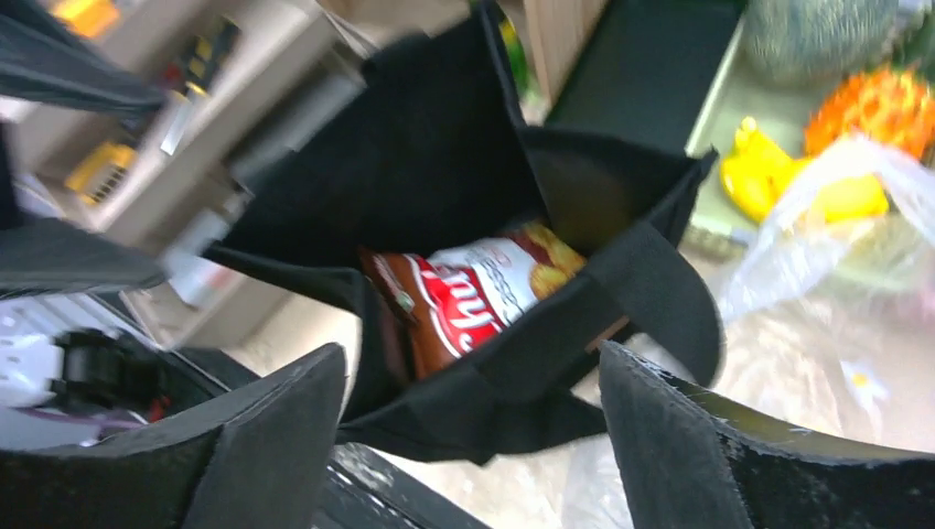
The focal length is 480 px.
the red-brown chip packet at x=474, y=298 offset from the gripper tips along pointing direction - 6.5 inches
